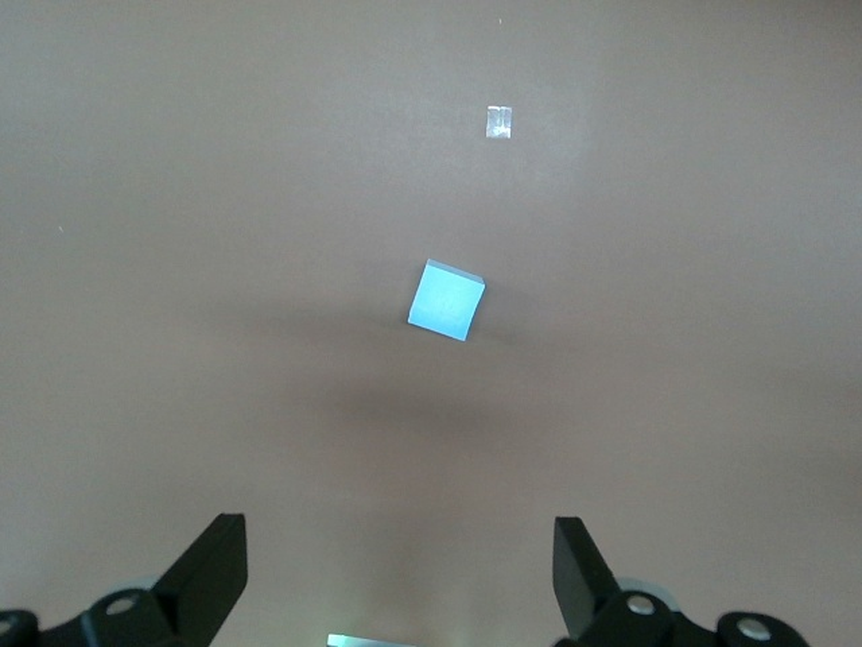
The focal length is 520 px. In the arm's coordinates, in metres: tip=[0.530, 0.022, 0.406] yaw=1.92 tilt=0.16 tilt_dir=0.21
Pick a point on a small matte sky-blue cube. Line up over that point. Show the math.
Small matte sky-blue cube: pixel (450, 290)
Where the gripper would land: (432, 300)
Offset right in the picture ~ 0.018 m
Offset up in the picture ~ 0.009 m
Picture right, in the arm's axes = (cos(yaw), sin(yaw)) = (cos(1.92), sin(1.92)) = (-0.342, 0.940)
Picture up, in the arm's axes = (-sin(yaw), cos(yaw)) = (-0.940, -0.342)
Move = offset right * picture right + offset up * picture up = 0.018 * (-0.342, 0.940) + 0.009 * (-0.940, -0.342) = (-0.015, 0.014) m
New position = tip + move = (0.530, 0.022) + (-0.015, 0.014) = (0.515, 0.036) m
Distance to move = sqrt((-0.015)**2 + 0.014**2) = 0.021 m
Already lined up (within 0.02 m)? 0.021 >= 0.02, so no
